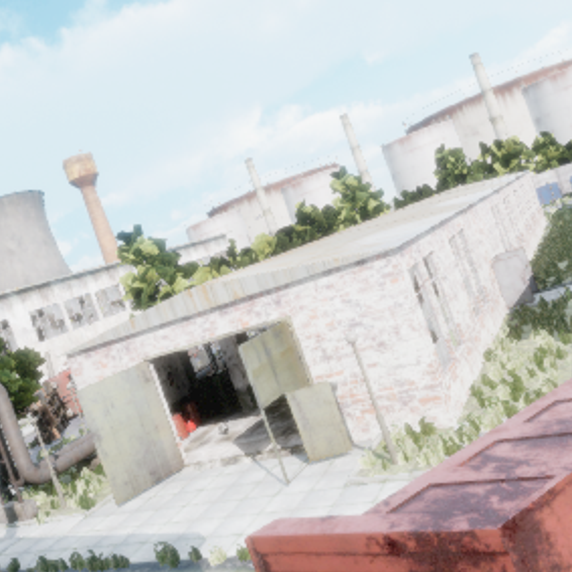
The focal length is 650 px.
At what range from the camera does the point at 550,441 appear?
7348 millimetres

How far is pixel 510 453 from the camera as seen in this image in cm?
734

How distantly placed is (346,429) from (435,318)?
424 cm

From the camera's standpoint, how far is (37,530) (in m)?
20.2

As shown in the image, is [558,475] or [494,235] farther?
[494,235]

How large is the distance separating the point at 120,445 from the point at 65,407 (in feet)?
74.8

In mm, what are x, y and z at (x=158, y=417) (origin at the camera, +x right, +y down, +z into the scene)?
(-4406, 4476, 21422)

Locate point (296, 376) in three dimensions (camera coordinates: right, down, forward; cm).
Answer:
(16, 265, 1886)

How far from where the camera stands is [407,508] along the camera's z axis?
22.2ft

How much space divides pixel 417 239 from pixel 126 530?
39.6 feet

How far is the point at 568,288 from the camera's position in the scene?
93.2 ft

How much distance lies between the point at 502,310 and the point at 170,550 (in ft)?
63.7

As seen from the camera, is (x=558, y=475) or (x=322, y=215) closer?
(x=558, y=475)

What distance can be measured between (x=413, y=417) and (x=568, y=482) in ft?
39.8

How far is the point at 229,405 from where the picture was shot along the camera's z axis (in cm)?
2746

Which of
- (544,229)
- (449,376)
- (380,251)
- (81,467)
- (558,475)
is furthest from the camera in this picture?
(544,229)

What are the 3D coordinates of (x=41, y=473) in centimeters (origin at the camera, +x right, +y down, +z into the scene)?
(-905, 694, 2262)

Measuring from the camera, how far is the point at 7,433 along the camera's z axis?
72.4 feet

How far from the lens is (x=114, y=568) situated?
50.1 ft

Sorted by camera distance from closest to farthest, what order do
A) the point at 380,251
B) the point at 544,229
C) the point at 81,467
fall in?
the point at 380,251 → the point at 81,467 → the point at 544,229

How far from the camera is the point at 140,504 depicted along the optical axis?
19612mm

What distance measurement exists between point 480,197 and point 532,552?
28.6m

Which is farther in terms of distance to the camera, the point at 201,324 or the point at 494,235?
the point at 494,235
